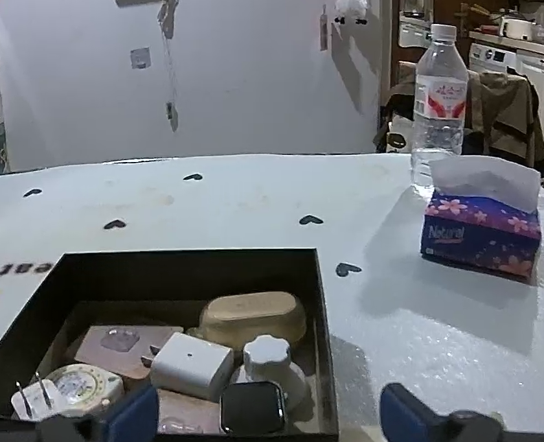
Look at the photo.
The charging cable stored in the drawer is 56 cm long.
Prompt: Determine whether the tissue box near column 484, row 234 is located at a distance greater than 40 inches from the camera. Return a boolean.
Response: false

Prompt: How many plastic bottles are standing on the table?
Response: One bottle.

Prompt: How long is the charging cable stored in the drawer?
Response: The charging cable in the drawer is 56 cm long.

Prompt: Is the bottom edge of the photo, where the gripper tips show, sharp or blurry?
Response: The gripper tips at the bottom edge look blurry.

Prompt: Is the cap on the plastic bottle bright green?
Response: No, the bottle's cap is white or clear, not green.

